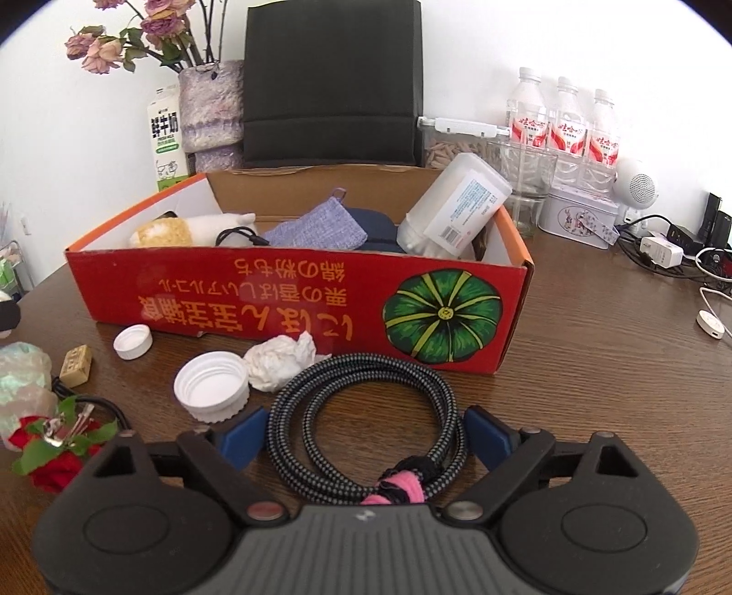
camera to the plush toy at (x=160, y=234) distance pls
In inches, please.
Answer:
9.2 in
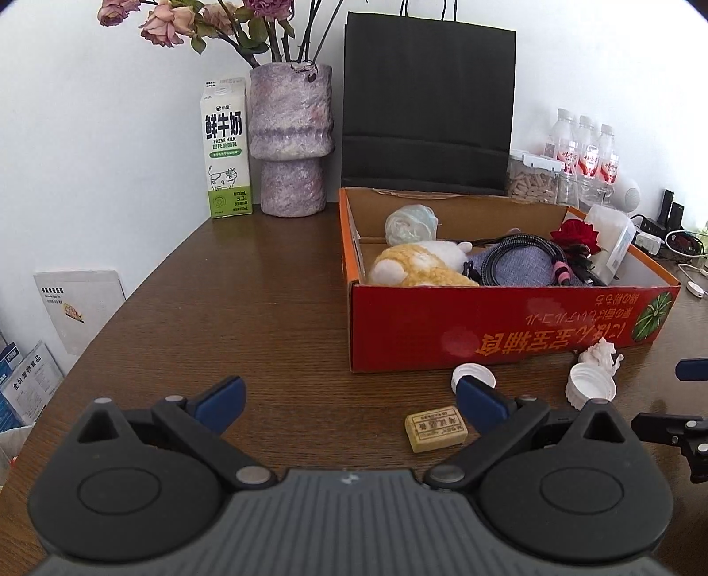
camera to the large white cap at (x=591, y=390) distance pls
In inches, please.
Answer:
7.0 in
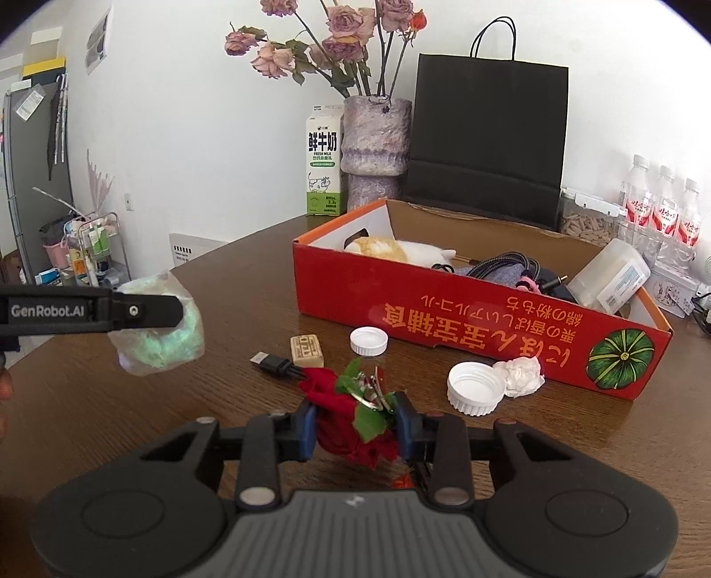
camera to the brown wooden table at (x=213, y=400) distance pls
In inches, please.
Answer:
8.3 in
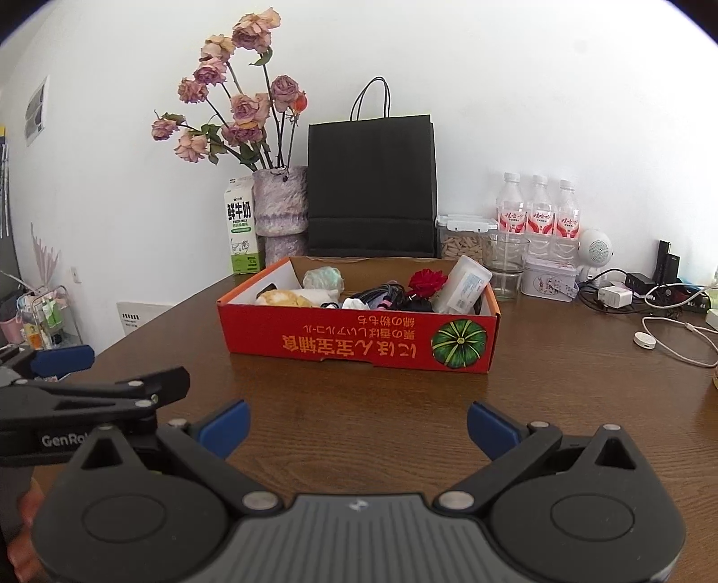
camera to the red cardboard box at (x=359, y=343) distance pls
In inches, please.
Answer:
14.3 in
